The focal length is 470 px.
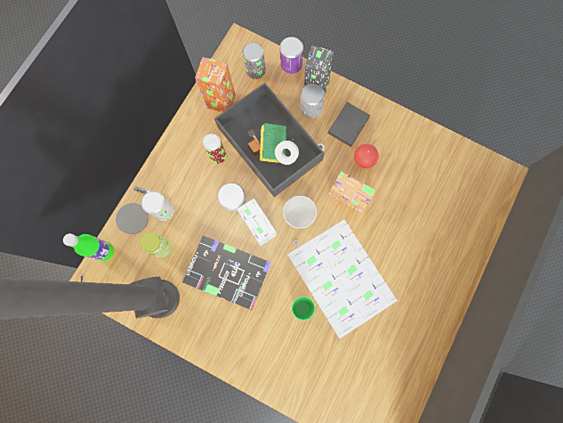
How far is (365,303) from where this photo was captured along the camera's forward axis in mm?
1420

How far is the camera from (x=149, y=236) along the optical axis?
134.9cm

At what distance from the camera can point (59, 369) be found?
2.238m

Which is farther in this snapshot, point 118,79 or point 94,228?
point 94,228

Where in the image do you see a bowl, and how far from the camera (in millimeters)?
(300, 212), 1481 millimeters

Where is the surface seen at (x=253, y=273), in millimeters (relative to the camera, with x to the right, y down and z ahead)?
(-85, 187, 1420)

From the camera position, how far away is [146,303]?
1.231 meters

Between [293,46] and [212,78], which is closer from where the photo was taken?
[212,78]

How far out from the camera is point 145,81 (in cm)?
191.6

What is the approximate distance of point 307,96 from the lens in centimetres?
145.1

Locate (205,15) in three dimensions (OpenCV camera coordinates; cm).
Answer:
(-42.0, -107.8, 261.9)

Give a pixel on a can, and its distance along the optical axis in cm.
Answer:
(214,148), 139.7 cm

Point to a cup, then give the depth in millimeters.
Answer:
(303, 308), 1418 millimeters

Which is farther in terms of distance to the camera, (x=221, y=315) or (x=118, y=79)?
(x=118, y=79)

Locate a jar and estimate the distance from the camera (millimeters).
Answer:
(156, 244), 1344 millimeters

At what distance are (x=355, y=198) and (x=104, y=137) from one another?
3.368 feet

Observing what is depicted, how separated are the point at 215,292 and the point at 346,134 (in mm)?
642

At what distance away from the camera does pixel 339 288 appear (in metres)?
1.431

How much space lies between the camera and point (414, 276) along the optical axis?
56.44 inches

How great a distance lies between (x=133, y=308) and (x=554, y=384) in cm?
201.0

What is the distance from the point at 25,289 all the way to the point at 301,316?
785 mm
